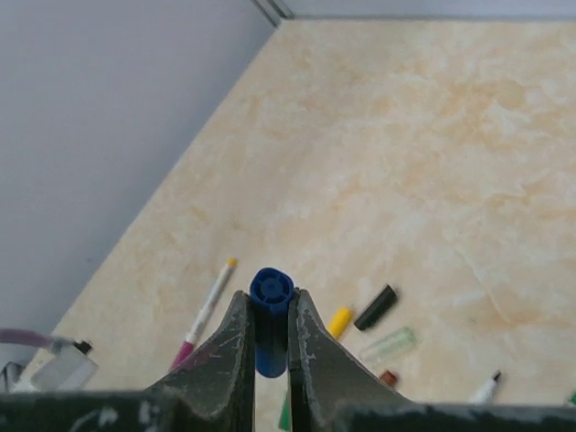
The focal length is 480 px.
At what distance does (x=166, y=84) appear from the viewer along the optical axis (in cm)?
76.0

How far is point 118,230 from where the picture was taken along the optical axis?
791mm

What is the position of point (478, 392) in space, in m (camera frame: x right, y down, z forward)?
(0.120, 0.111, 0.293)

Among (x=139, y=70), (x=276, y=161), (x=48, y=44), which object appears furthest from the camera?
(x=139, y=70)

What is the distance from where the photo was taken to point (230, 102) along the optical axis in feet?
2.429

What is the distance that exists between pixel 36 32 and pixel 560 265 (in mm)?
680

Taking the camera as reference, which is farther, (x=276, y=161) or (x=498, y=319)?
(x=276, y=161)

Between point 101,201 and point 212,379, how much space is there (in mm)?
743

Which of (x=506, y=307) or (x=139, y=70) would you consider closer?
(x=506, y=307)

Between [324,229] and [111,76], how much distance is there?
1.468ft

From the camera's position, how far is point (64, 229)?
0.746 metres

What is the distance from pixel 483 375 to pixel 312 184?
270mm

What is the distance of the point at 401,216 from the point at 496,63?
16.8cm

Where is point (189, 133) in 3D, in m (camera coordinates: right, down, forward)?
(-0.165, -0.138, 0.804)

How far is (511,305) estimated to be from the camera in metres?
0.313

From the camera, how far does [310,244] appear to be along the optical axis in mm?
466

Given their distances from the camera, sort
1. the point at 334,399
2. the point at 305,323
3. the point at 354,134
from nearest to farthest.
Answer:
the point at 334,399, the point at 305,323, the point at 354,134

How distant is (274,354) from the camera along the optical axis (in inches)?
5.21

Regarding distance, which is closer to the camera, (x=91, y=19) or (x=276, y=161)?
(x=276, y=161)

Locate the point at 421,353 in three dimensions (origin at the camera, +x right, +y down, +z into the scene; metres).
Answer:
(0.095, 0.098, 0.334)

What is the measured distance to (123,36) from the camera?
706 millimetres

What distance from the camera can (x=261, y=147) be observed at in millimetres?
616

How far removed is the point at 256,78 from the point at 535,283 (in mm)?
533
